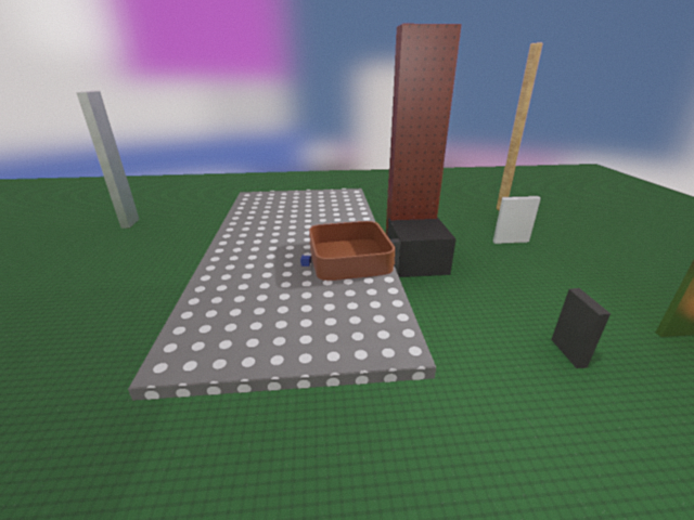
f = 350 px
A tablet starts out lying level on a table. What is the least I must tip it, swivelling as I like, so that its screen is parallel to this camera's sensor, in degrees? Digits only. 62
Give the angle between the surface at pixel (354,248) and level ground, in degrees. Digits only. 0
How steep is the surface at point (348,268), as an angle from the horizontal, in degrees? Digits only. 90
